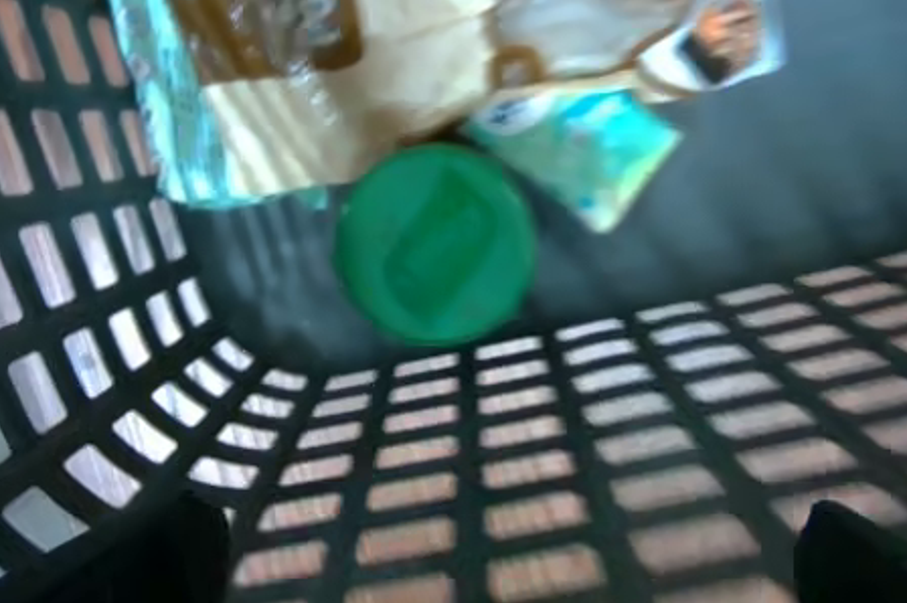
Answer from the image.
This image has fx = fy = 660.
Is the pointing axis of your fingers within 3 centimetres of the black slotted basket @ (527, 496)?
no
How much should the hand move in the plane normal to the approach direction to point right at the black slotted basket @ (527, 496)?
right 0.7 centimetres and down 6.0 centimetres
